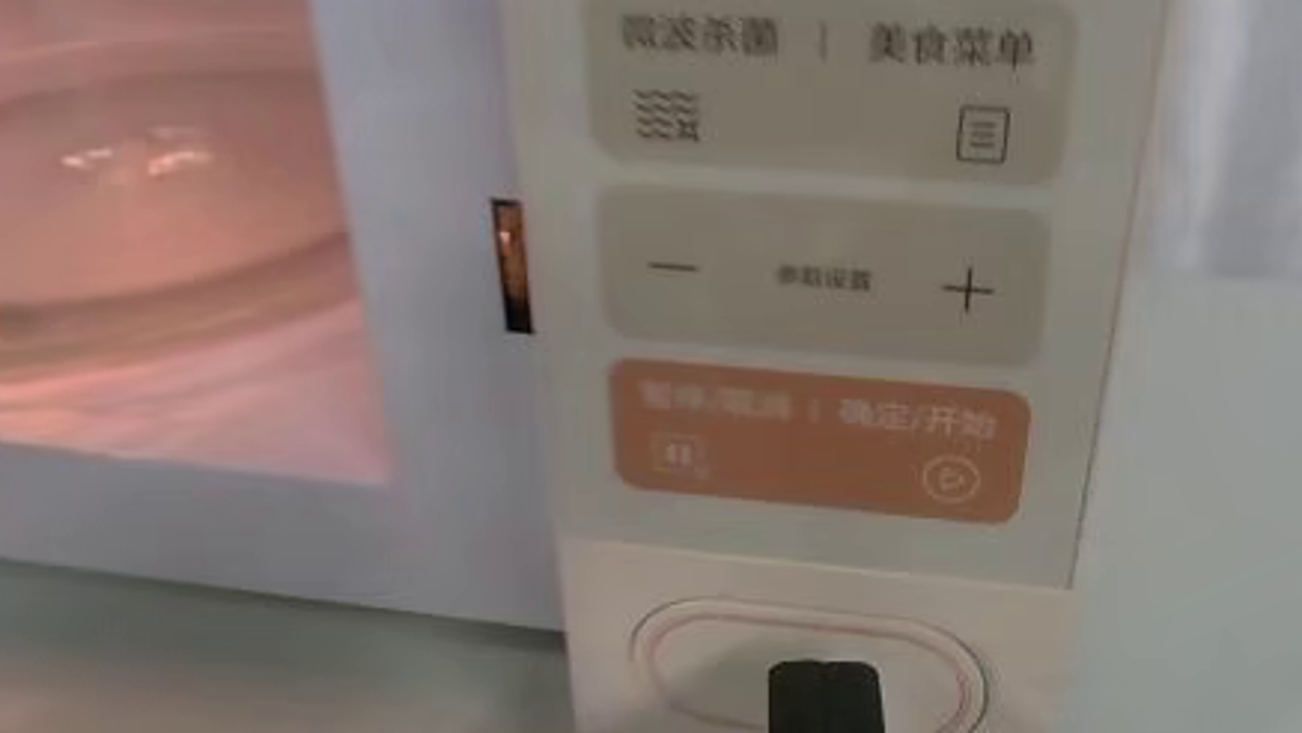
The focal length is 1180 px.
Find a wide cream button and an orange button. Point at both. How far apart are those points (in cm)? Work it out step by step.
Wide cream button: pixel (725, 665), depth ≈ 18.9 cm
Orange button: pixel (817, 439), depth ≈ 16.5 cm
Difference across the image ≈ 4.2 cm
Depth difference = 18.9 - 16.5 = 2.4 cm
Straight-line distance = sqrt(difference across the image^2 + depth difference^2) = sqrt(4.2^2 + 2.4^2) = 4.8 cm
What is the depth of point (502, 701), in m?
0.234
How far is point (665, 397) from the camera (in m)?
0.165
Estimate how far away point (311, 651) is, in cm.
24.4
